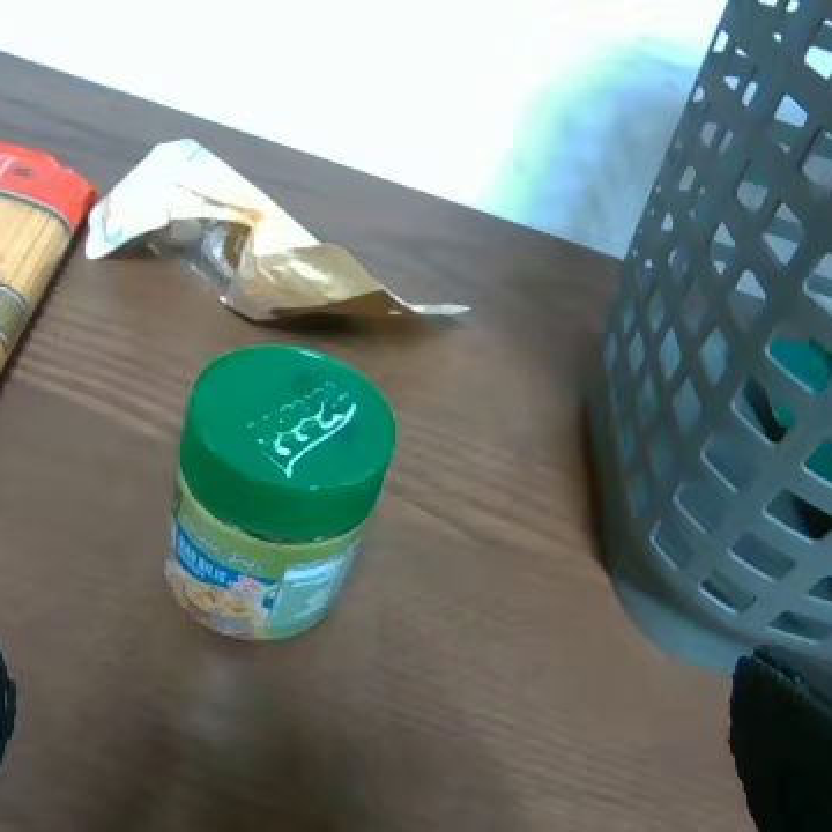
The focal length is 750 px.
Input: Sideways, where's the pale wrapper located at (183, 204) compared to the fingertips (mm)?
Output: Left: 101 millimeters.
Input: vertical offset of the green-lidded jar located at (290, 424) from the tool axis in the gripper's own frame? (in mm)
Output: Down: 30 millimeters.
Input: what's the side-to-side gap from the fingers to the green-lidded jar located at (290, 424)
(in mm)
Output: Left: 24 millimeters.
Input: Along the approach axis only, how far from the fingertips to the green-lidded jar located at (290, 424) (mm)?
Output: 132 millimeters.
